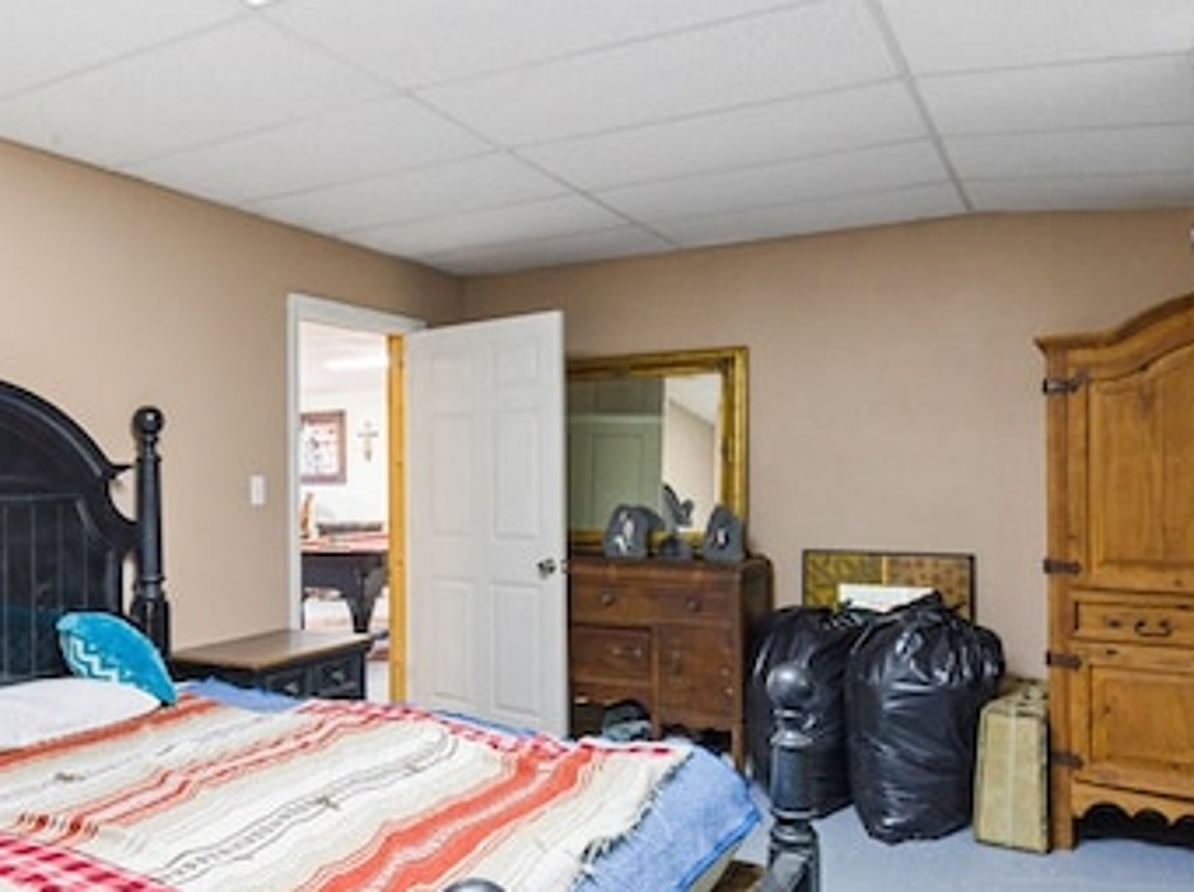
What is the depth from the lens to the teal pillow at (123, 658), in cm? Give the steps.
Edges: (56, 633), (170, 672)
Real size parallel to the image plane ≈ 36.3 cm
Apparent size = sqrt((170 - 56)^2 + (672 - 633)^2) = 120 px
Focal length ≈ 1120 px
Depth = focal length * real size / apparent size = 1120 * 36.3 / 120 = 338.8 cm
